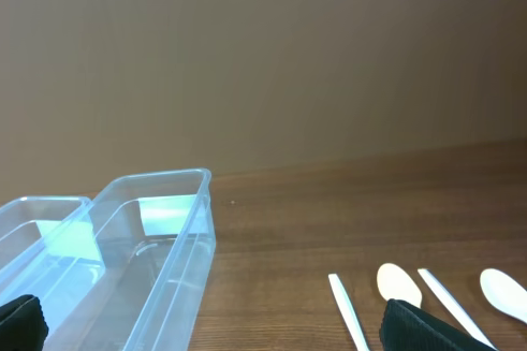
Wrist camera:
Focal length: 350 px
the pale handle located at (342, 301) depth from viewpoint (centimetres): 33
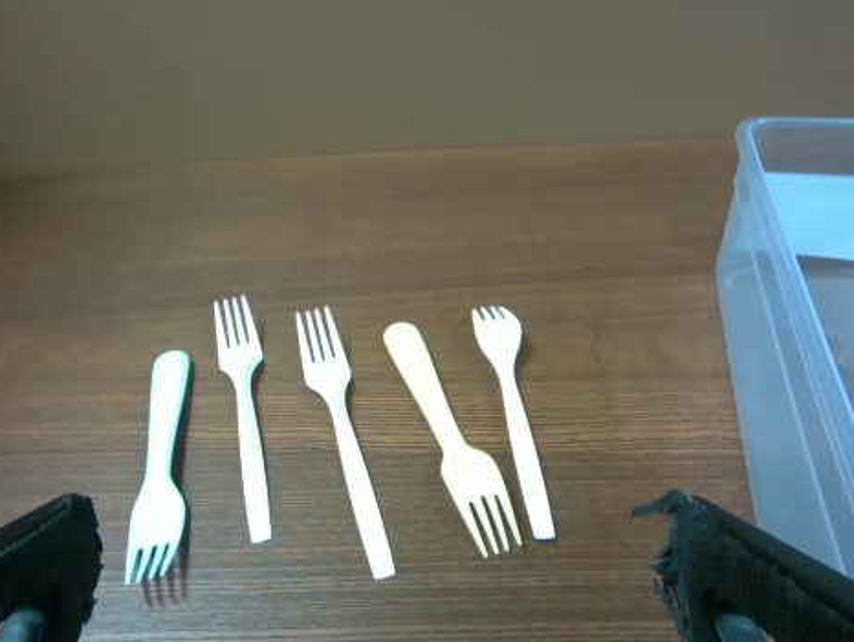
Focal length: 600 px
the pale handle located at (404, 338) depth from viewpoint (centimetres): 37
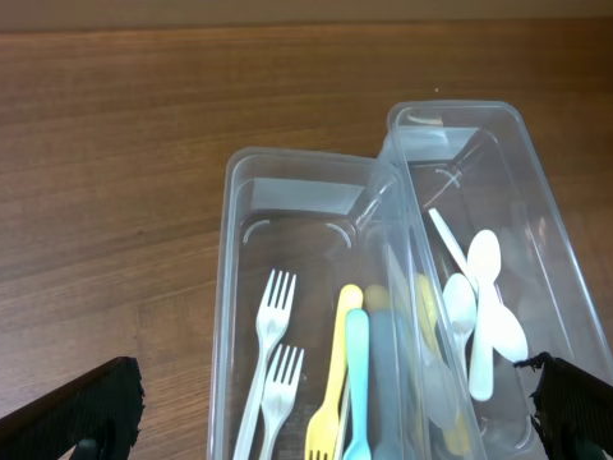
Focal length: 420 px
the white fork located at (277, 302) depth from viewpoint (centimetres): 36
